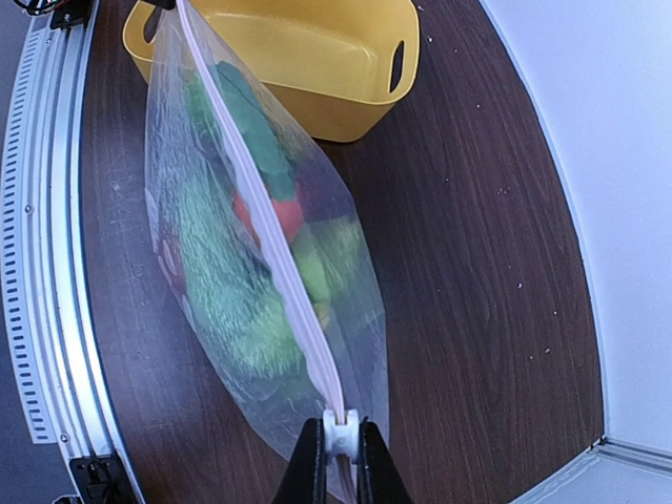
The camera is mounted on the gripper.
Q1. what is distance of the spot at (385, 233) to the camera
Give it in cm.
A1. In this image, the depth of the spot at (385, 233) is roughly 42.1 cm.

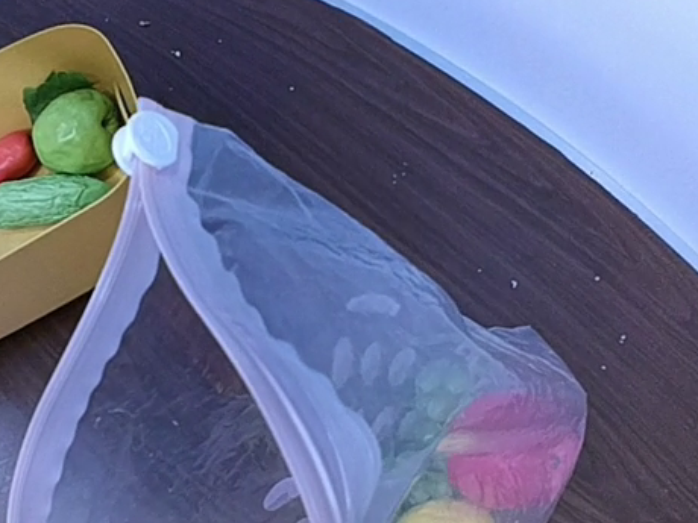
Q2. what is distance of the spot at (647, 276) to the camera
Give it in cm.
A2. In this image, the depth of the spot at (647, 276) is roughly 43.5 cm.

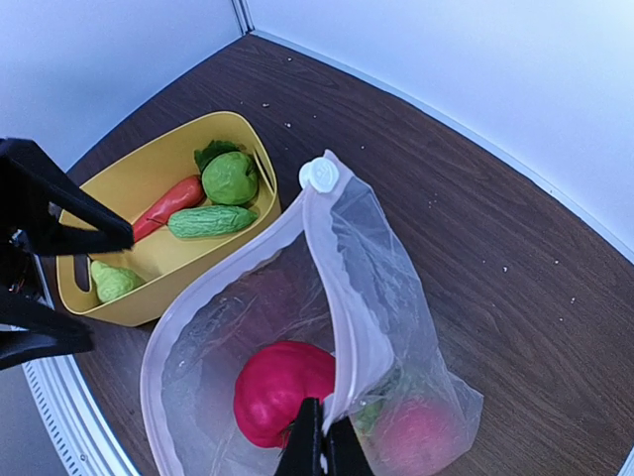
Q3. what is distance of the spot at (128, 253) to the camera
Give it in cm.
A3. In this image, the depth of the spot at (128, 253) is roughly 47.3 cm.

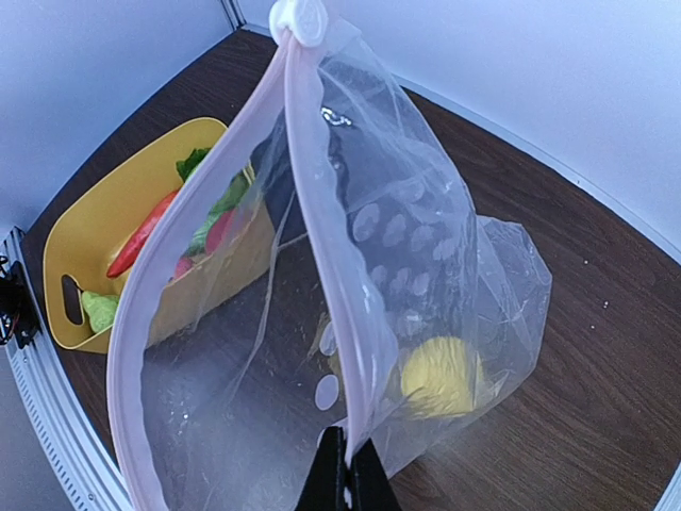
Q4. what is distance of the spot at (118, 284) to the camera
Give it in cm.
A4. In this image, the depth of the spot at (118, 284) is roughly 46.5 cm.

